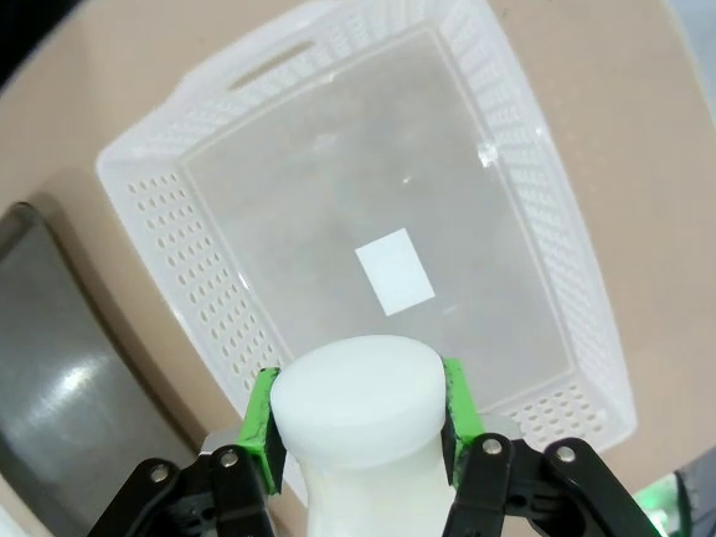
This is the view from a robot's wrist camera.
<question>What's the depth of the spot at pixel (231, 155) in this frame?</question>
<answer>Around 27.7 centimeters.</answer>
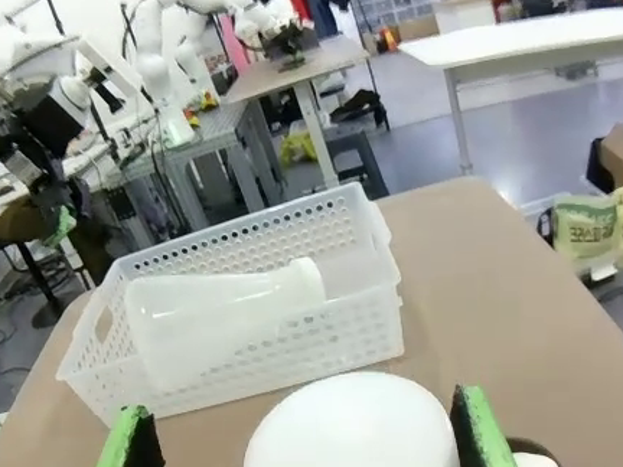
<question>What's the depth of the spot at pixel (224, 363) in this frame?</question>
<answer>Around 38.3 centimeters.</answer>
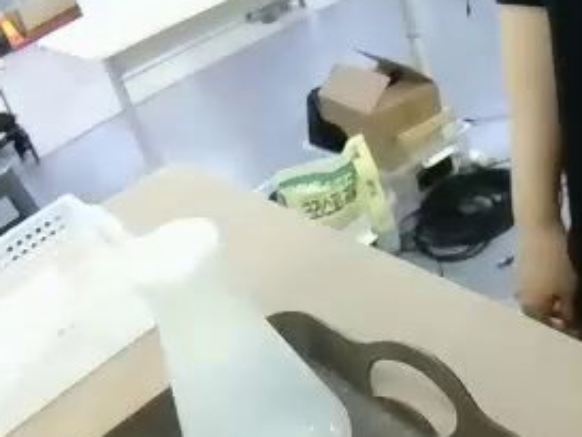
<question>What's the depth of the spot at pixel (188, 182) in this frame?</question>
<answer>Around 89.7 centimeters.</answer>
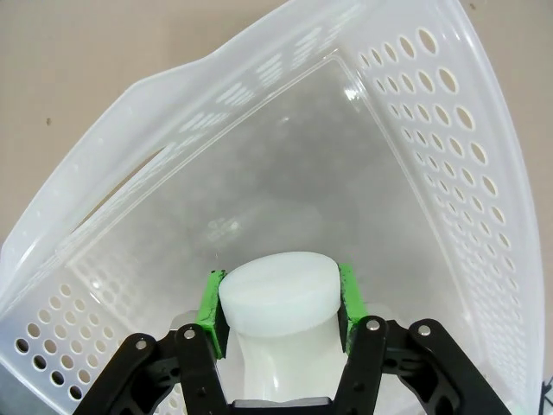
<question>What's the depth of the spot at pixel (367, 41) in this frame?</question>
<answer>Around 9.9 centimeters.</answer>
